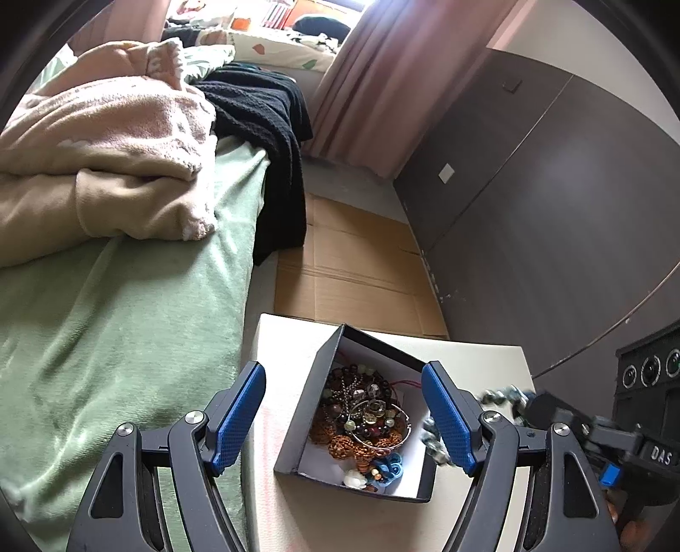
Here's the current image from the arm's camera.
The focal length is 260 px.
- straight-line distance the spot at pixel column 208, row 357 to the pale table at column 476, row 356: 13 inches
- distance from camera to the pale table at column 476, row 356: 13 inches
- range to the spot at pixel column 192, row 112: 10 inches
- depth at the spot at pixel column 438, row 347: 12 inches
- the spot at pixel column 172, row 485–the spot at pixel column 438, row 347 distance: 12 inches
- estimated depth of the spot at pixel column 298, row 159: 23 inches
